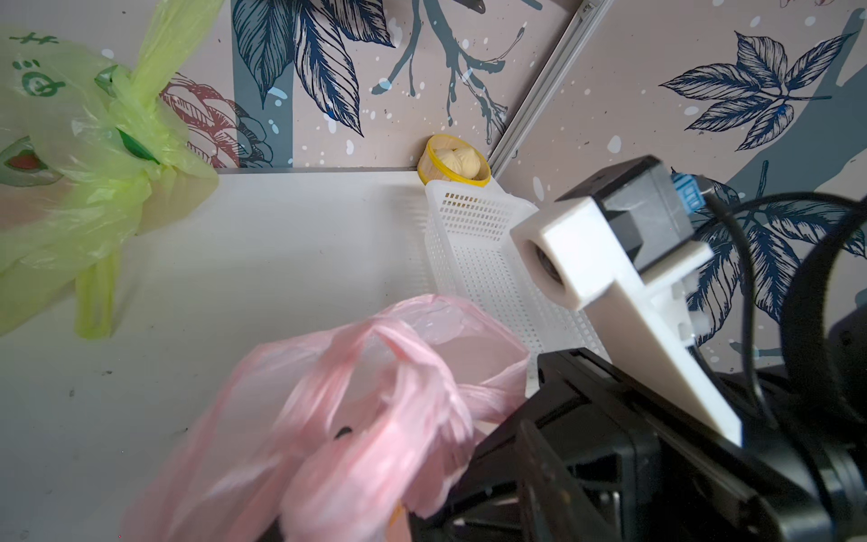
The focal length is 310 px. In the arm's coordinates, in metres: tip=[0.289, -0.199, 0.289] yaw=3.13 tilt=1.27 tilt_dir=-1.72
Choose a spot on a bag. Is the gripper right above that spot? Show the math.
Bag: pixel (104, 174)
Going straight down, the gripper lands at: (306, 532)
Error right in the picture ≈ -0.218 m
Error up in the picture ≈ 0.173 m
Picture right, in the arm's axes = (cos(yaw), sin(yaw)) = (cos(3.13), sin(3.13)) = (-1.000, 0.012)
Picture up, in the arm's axes = (-sin(yaw), cos(yaw)) = (-0.012, -1.000)
Move = error right × picture right + error up × picture up = -0.218 × (-1.000, 0.012) + 0.173 × (-0.012, -1.000) = (0.216, -0.176) m
Goal = tip + move = (0.289, -0.199) + (0.216, -0.176) = (0.505, -0.375) m
Distance to move = √(0.216² + (-0.176)²) = 0.279 m
Lined up (within 0.02 m)? 0.279 ≥ 0.02, so no
